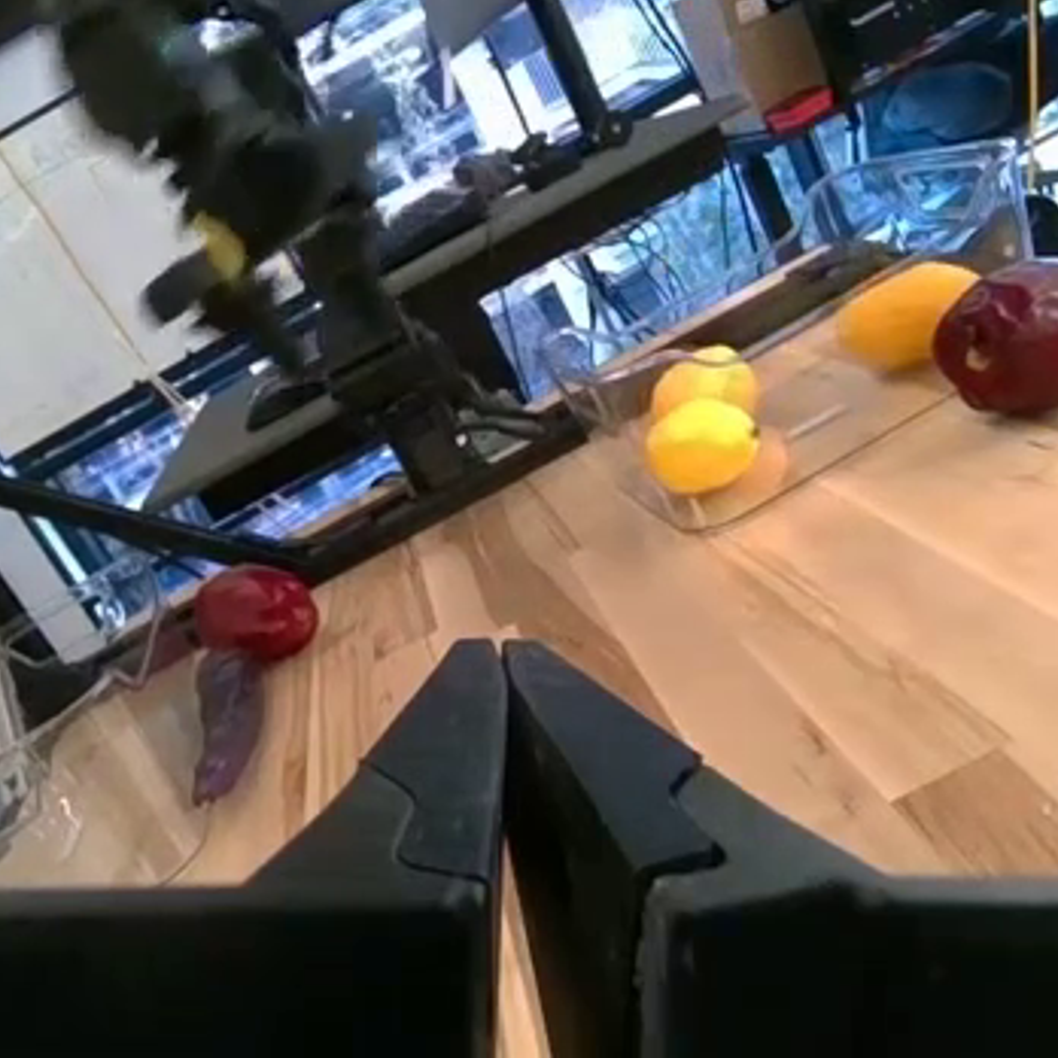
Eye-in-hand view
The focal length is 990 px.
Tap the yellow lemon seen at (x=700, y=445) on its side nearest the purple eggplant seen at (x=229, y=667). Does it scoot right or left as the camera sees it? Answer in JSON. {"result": "right"}
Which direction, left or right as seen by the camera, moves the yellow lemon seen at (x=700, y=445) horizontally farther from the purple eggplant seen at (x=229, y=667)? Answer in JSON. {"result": "right"}
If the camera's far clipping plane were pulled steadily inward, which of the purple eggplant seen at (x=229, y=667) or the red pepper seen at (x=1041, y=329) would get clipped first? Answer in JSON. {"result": "the purple eggplant"}
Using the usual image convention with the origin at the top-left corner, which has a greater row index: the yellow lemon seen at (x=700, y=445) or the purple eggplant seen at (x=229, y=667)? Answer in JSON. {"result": "the purple eggplant"}
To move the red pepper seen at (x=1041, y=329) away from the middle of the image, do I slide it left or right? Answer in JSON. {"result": "right"}
